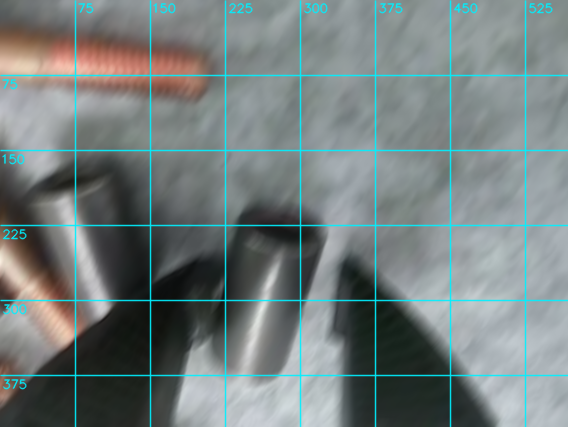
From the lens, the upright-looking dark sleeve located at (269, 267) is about 10.3 cm away.
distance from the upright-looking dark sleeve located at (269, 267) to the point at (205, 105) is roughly 3.4 cm
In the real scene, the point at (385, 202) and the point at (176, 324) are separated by 5.0 cm, point to point.
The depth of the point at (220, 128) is 10.8 cm.
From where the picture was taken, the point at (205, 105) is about 10.6 cm away.
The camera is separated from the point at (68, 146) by 10.9 cm.
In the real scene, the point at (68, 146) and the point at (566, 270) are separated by 11.2 cm, point to point.
